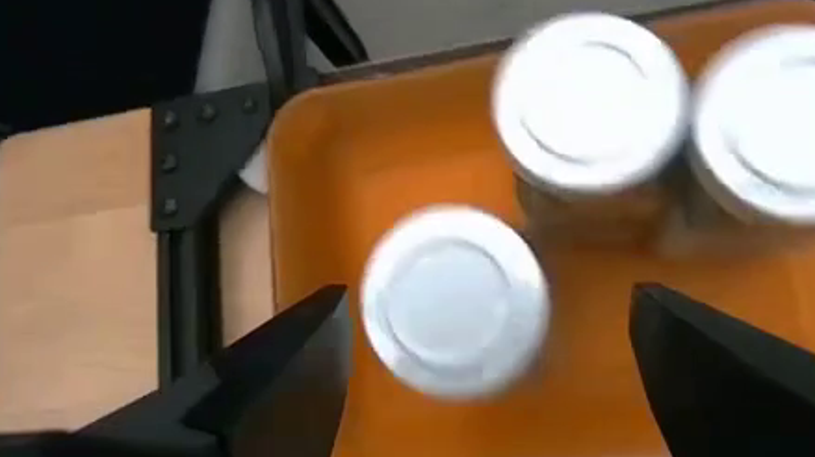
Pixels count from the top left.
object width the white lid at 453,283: 4.5cm
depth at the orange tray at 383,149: 25.3cm
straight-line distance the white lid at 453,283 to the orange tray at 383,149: 11.9cm
